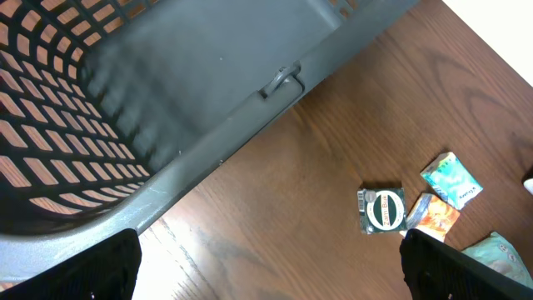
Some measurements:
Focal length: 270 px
Would you need to slide right to line up with the grey basket @ (209, 92)?
Answer: no
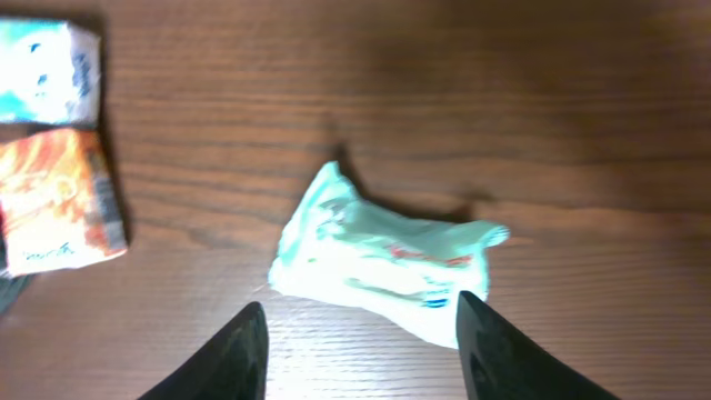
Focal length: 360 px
Would you need to slide right to line up with the crumpled pale-teal packet @ (382, 256)?
Answer: yes
